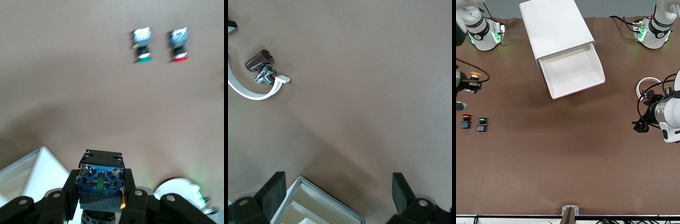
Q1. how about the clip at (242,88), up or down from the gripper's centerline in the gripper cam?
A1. up

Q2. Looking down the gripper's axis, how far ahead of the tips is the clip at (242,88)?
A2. 32.5 cm

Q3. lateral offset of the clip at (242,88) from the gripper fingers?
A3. left: 27.8 cm

